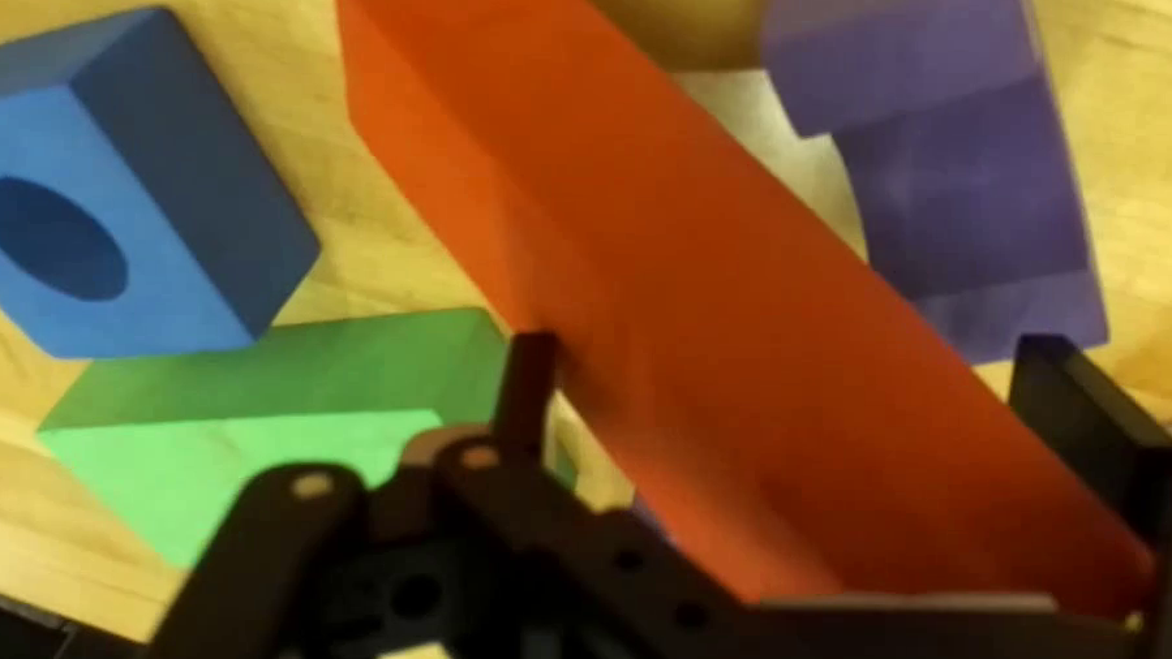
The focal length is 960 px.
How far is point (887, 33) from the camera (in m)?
0.140
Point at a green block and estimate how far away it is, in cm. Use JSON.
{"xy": [171, 425], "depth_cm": 27.5}
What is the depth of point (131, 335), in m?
0.243
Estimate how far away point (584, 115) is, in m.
0.151
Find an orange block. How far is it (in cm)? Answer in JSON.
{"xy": [837, 470], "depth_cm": 11.9}
